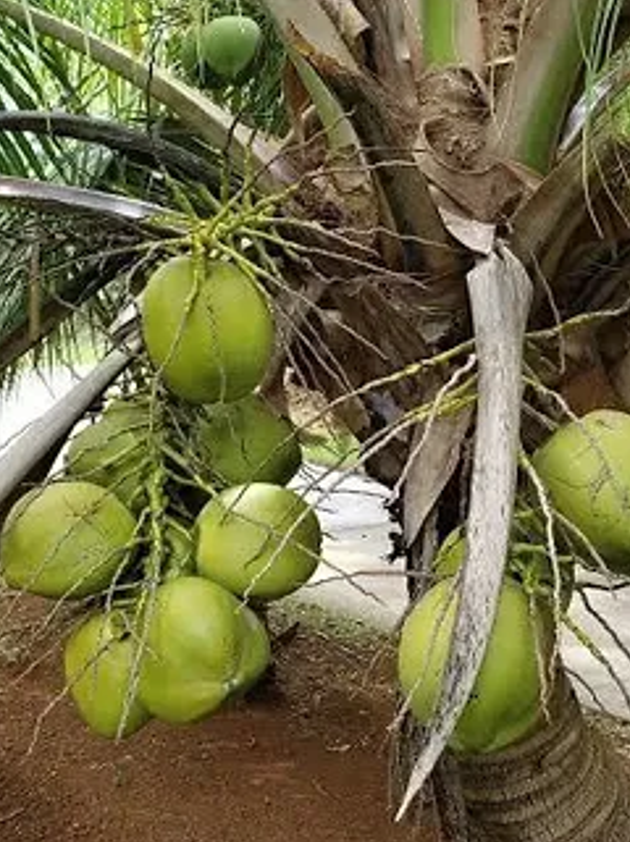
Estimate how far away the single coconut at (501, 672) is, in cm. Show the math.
Endpoints: (454, 581), (454, 750)
Actual span ≈ 16.0 cm
Apparent span = 750 − 581 = 169 px
Focal length ≈ 1260 px
Distance from the camera = focal length × actual span / apparent span = 1260 × 16.0 / 169 = 119.3 cm
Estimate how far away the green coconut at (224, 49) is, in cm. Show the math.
Endpoints: (185, 43), (263, 43)
Actual span ≈ 14.5 cm
Apparent span = 263 − 185 = 78 px
Distance from the camera = focal length × actual span / apparent span = 1260 × 14.5 / 78 = 234.2 cm
